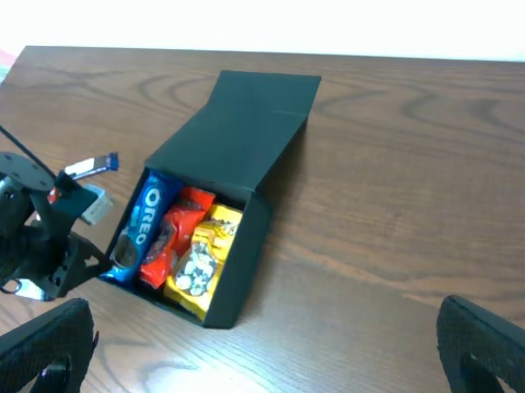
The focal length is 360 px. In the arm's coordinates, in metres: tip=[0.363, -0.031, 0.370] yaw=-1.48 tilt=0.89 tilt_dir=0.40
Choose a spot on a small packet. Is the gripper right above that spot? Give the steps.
Small packet: at (191, 284)
Where the gripper would land: (374, 343)
Offset right in the picture ≈ -0.226 m
Offset up in the picture ≈ 0.074 m
Picture right, in the arm's axes = (cos(yaw), sin(yaw)) = (cos(-1.48), sin(-1.48)) = (0.091, -0.996)
Picture up, in the arm's axes = (-sin(yaw), cos(yaw)) = (0.996, 0.091)
Move = offset right × picture right + offset up × picture up = -0.226 × (0.091, -0.996) + 0.074 × (0.996, 0.091) = (0.053, 0.232) m
Target = tip + move = (0.363, -0.031) + (0.053, 0.232) = (0.416, 0.201) m
Length of the move = √(0.053² + 0.232²) = 0.238 m
Lined up (within 0.02 m)? 0.238 ≥ 0.02, so no
